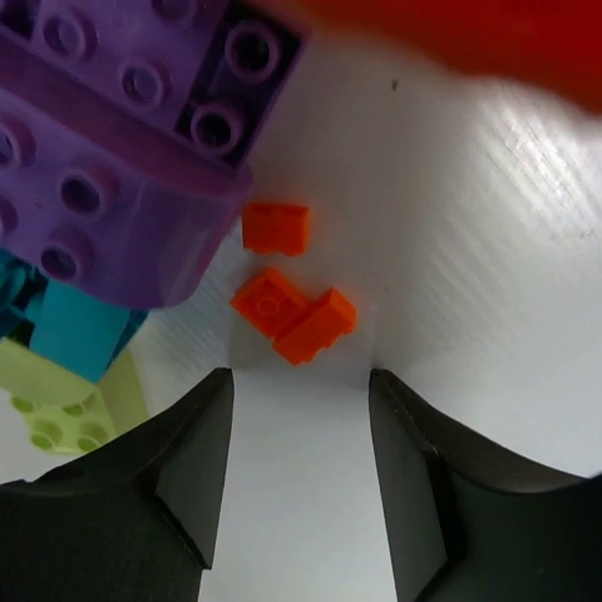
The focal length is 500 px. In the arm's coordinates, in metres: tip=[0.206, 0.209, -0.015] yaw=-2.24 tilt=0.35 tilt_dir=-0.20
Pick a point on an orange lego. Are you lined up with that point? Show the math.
Orange lego: pixel (276, 228)
Going straight down, the gripper lands at: (302, 369)
Error right in the image ≈ -0.006 m
Error up in the image ≈ 0.048 m
Image right, in the arm's axes = (cos(yaw), sin(yaw)) = (cos(-2.24), sin(-2.24)) = (-0.620, -0.784)
Image up, in the arm's axes = (-sin(yaw), cos(yaw)) = (0.784, -0.620)
Move = error right × image right + error up × image up = -0.006 × (-0.620, -0.784) + 0.048 × (0.784, -0.620) = (0.041, -0.025) m
Target = tip + move = (0.206, 0.209) + (0.041, -0.025) = (0.247, 0.184) m
Length of the move = √(0.041² + (-0.025)²) = 0.048 m
Lined up (within 0.02 m)? 0.048 ≥ 0.02, so no
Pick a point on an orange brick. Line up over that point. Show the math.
Orange brick: pixel (270, 304)
Going straight down, the gripper lands at: (302, 369)
Error right in the image ≈ -0.008 m
Error up in the image ≈ 0.025 m
Image right, in the arm's axes = (cos(yaw), sin(yaw)) = (cos(-2.24), sin(-2.24)) = (-0.620, -0.784)
Image up, in the arm's axes = (-sin(yaw), cos(yaw)) = (0.784, -0.620)
Move = error right × image right + error up × image up = -0.008 × (-0.620, -0.784) + 0.025 × (0.784, -0.620) = (0.025, -0.009) m
Target = tip + move = (0.206, 0.209) + (0.025, -0.009) = (0.231, 0.200) m
Length of the move = √(0.025² + (-0.009)²) = 0.027 m
Lined up to begin with (within 0.02 m)? 0.027 ≥ 0.02, so no
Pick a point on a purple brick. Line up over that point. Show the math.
Purple brick: pixel (47, 172)
Going straight down, the gripper lands at: (302, 369)
Error right in the image ≈ -0.039 m
Error up in the image ≈ 0.071 m
Image right, in the arm's axes = (cos(yaw), sin(yaw)) = (cos(-2.24), sin(-2.24)) = (-0.620, -0.784)
Image up, in the arm's axes = (-sin(yaw), cos(yaw)) = (0.784, -0.620)
Move = error right × image right + error up × image up = -0.039 × (-0.620, -0.784) + 0.071 × (0.784, -0.620) = (0.080, -0.013) m
Target = tip + move = (0.206, 0.209) + (0.080, -0.013) = (0.286, 0.196) m
Length of the move = √(0.080² + (-0.013)²) = 0.081 m
Lined up to begin with (within 0.02 m)? 0.081 ≥ 0.02, so no
